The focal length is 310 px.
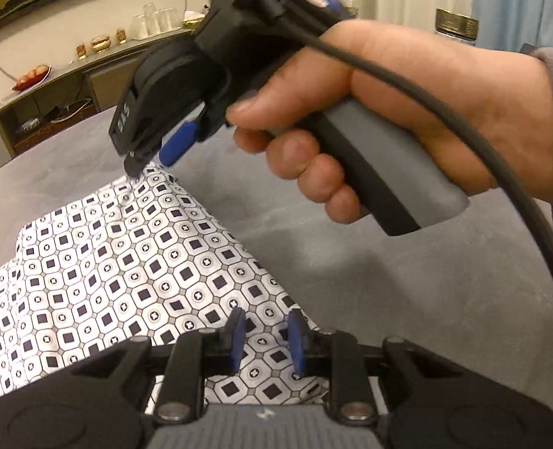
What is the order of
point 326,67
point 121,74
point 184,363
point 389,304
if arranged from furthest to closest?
point 121,74 > point 389,304 > point 326,67 > point 184,363

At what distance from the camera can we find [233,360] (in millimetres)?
93

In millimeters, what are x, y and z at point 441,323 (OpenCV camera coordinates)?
(97, 56, 157)

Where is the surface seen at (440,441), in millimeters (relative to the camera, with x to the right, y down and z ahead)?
(33, 42, 44)

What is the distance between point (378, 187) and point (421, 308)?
84mm

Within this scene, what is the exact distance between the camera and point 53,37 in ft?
3.499

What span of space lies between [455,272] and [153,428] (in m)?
0.197

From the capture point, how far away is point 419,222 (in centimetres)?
12.4

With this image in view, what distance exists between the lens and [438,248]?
0.197 meters

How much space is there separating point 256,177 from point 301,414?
224mm

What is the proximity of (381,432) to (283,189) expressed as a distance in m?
0.212

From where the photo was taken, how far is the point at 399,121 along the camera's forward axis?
0.117m

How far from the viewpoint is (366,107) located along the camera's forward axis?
12.3cm

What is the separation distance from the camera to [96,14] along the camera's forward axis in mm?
1143

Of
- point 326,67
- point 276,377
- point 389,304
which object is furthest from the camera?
point 389,304

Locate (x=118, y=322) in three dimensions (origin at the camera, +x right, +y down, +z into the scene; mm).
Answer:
(-92, 56, 159)

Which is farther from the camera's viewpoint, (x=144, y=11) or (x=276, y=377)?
(x=144, y=11)

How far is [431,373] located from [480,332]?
0.115m

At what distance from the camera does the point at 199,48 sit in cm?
12.5

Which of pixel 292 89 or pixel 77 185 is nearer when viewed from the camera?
pixel 292 89

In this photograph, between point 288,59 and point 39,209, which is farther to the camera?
point 39,209

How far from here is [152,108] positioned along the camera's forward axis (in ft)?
0.473
